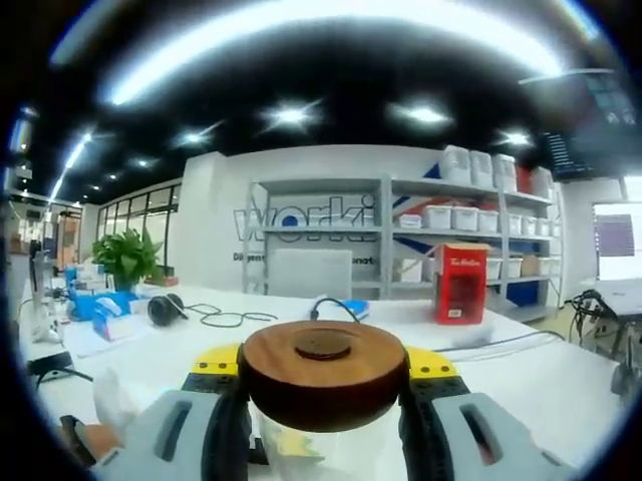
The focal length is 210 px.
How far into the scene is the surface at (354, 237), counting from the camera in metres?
2.70
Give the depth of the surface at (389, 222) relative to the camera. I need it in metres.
2.03
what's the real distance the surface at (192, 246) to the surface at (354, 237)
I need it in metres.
2.42
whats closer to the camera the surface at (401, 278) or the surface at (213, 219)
surface at (401, 278)
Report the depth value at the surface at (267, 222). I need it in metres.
2.83
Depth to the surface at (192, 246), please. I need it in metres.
2.74
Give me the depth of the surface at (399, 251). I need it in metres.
2.62
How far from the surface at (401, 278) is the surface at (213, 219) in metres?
2.74
